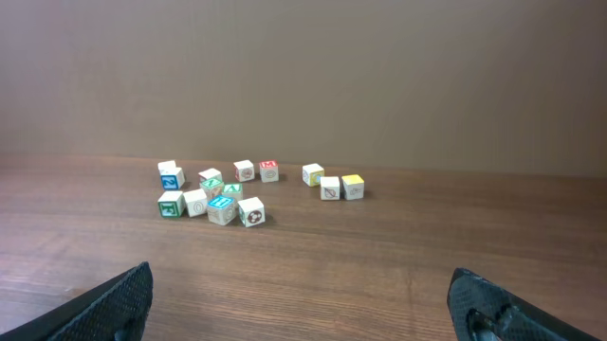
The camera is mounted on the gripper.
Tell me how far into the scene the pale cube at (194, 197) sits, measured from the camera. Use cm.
46.7cm
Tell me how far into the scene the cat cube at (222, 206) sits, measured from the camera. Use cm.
44.3cm
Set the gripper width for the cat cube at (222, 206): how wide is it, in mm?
40mm
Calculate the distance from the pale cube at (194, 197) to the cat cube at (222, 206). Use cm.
5.5cm
